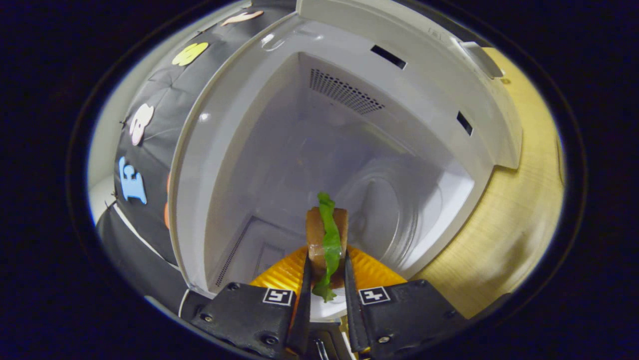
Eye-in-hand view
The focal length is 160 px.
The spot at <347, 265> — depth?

9.8 cm

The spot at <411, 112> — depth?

8.8 cm

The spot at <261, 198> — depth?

31.7 cm

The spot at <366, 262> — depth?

10.0 cm

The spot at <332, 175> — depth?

32.9 cm

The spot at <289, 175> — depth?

32.1 cm

